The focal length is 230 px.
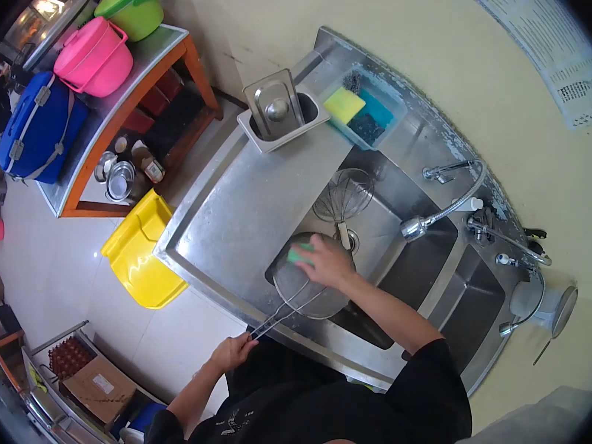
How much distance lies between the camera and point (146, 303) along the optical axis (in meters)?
0.772

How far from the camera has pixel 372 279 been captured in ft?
2.895

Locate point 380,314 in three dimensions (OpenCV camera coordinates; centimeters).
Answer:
(17.0, 18.4, 40.8)

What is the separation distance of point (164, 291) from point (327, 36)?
1042 millimetres

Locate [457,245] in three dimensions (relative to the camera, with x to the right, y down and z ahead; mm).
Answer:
(534, 75, 612)

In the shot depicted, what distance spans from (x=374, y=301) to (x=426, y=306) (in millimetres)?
316

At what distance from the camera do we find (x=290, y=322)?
0.553 meters

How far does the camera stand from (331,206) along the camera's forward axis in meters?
0.874

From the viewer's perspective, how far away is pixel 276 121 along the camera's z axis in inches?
19.22

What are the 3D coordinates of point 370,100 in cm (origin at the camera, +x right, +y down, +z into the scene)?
(22.0, -35.5, 57.5)

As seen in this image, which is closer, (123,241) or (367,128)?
(367,128)

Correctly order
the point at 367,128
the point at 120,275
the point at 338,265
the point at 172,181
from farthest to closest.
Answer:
the point at 172,181, the point at 120,275, the point at 367,128, the point at 338,265

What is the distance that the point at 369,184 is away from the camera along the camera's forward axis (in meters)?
0.826

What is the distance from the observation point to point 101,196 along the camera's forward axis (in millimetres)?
942

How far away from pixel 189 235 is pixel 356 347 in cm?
54.9

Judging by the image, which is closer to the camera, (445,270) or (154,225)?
(445,270)

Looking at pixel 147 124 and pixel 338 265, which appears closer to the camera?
pixel 338 265

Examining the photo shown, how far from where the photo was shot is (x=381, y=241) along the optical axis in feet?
3.187

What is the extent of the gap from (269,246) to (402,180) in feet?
2.282

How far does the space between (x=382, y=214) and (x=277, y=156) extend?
559 millimetres

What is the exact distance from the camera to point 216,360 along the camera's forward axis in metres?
0.425

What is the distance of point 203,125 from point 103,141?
0.794 meters

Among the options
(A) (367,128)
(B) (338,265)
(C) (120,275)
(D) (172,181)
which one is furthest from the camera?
(D) (172,181)
